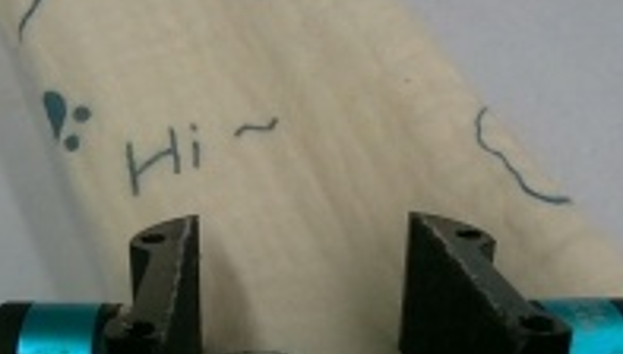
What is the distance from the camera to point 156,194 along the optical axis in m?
0.12

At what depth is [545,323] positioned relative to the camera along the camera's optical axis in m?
0.07

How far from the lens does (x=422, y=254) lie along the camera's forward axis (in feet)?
0.31

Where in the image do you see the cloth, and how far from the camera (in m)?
(276, 74), 0.145 m

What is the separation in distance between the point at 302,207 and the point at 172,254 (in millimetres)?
37

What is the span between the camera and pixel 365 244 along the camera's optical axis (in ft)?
0.37

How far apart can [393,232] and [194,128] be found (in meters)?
0.04

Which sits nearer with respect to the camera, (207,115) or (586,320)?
(586,320)

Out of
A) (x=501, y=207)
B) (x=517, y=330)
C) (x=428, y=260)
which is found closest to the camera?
(x=517, y=330)

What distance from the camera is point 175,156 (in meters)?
0.13

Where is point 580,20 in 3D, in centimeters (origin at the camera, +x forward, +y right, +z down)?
(15.8, 5.7, -3.3)

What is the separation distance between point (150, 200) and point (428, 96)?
56 mm

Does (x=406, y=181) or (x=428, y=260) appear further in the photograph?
(x=406, y=181)

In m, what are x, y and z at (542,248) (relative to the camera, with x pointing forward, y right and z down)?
(0.109, 0.035, 0.011)

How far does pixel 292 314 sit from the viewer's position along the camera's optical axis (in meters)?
0.10

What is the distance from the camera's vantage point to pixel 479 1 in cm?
16.1

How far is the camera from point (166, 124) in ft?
0.44

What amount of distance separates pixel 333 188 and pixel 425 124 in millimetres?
22
